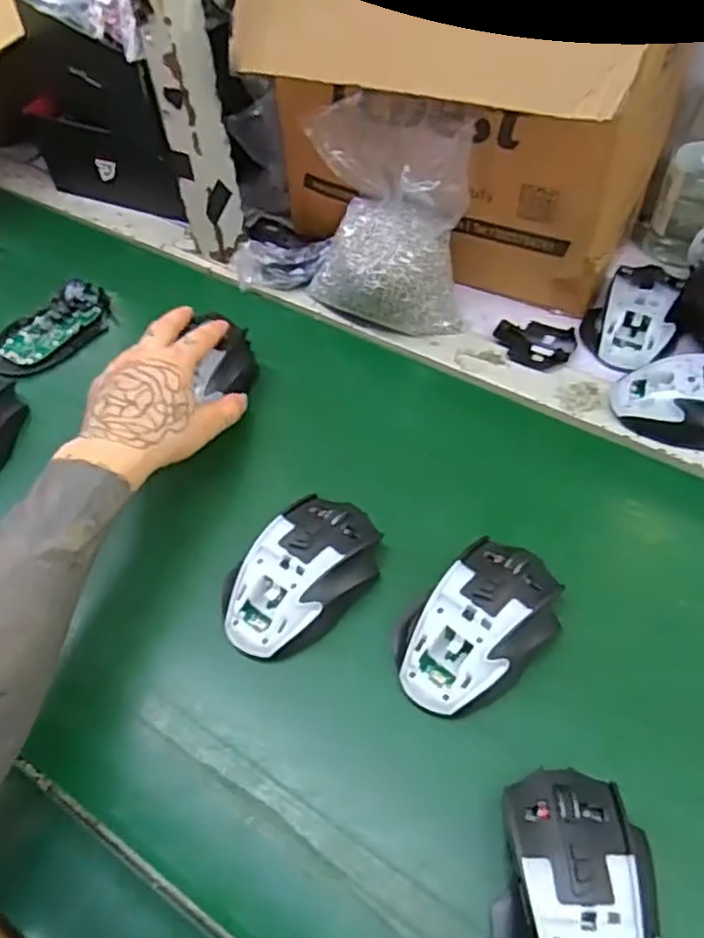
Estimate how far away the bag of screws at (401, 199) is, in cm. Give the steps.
Edges: (393, 95), (395, 332)
Physical size ≈ 19.1 cm
Size in pixels = √((395 − 393)² + (332 − 95)²) = 237 px
Focal length ≈ 700 px
Depth = focal length × physical size ÷ size in pixels = 700 × 19.1 ÷ 237 = 56.4 cm
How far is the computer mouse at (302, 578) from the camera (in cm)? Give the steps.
Edges: (362, 511), (233, 647)
Physical size ≈ 12.0 cm
Size in pixels = √((362 − 233)² + (647 − 511)²) = 187 px
Depth = focal length × physical size ÷ size in pixels = 700 × 12.0 ÷ 187 = 44.9 cm
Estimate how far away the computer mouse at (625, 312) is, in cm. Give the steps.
Edges: (627, 265), (627, 373)
Physical size ≈ 8.8 cm
Size in pixels = 373 − 265 = 108 px
Depth = focal length × physical size ÷ size in pixels = 700 × 8.8 ÷ 108 = 57.0 cm
